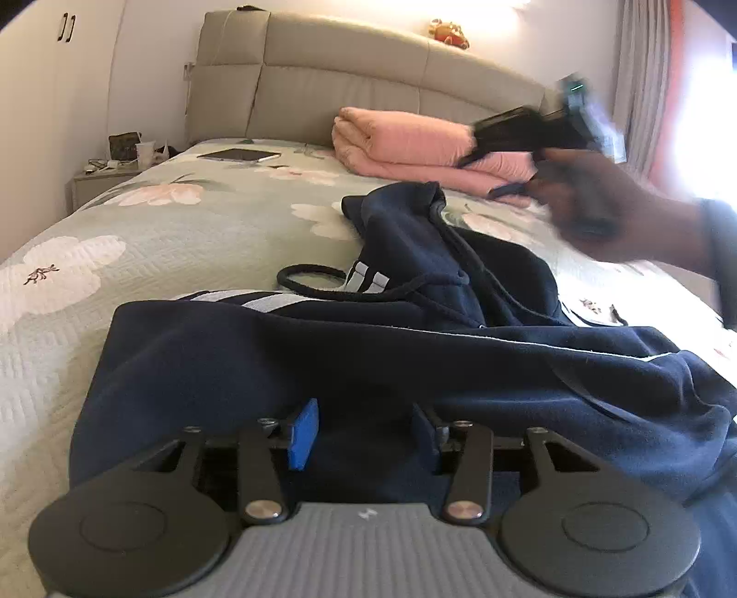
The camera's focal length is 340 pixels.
Seen from the camera, the padded headboard at (346, 69) lies at a depth of 1093 mm.
The spot at pixel (460, 79) appears at a camera distance of 1191 mm.
From the look of it, the navy hoodie at (323, 359) is 157 mm from the camera.
Of the bed at (184, 230) and the spot at pixel (216, 206), the one with the larger depth is the spot at pixel (216, 206).
The spot at pixel (358, 96) and the bed at (184, 230) sit about 1147 mm from each other.
The direct distance between the navy hoodie at (323, 359) and the padded headboard at (346, 69) works out to 1400 mm.
In camera coordinates, the spot at pixel (593, 268) has a depth of 580 mm.
